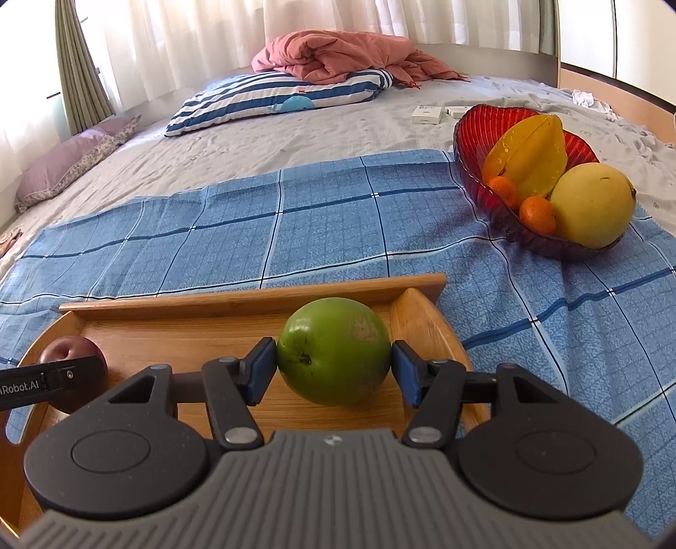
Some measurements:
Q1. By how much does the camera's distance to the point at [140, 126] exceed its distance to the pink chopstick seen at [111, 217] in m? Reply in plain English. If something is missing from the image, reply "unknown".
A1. unknown

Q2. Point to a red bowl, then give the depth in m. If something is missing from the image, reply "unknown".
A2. [477, 139], 0.303m

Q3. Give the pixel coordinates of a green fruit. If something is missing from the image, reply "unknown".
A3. [333, 350]

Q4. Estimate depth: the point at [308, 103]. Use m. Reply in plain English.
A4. Estimated at 0.779m.

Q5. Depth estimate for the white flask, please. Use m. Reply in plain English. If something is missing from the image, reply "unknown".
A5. unknown

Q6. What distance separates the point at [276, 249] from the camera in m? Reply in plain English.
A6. About 0.302m.

